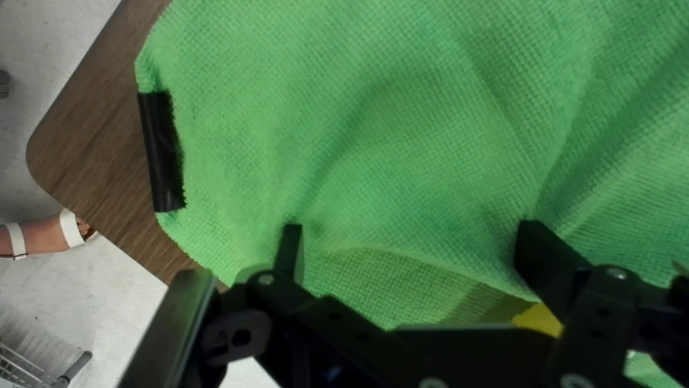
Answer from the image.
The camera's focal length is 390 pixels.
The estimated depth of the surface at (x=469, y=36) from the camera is 0.137m.
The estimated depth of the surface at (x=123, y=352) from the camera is 1.086m.
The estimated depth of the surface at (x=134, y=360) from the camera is 0.083m.
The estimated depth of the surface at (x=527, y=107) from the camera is 0.139m.
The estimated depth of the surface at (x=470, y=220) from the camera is 0.152m.
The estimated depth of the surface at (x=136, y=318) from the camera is 1.052m.
